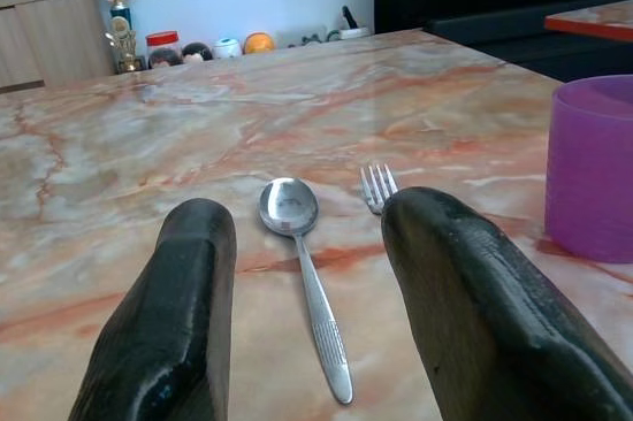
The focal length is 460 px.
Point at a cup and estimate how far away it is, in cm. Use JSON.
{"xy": [592, 169], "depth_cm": 20.8}
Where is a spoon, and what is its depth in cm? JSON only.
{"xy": [306, 262], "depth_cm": 23.7}
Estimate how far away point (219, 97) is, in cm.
66.1
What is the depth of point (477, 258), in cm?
6.8
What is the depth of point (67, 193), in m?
0.390
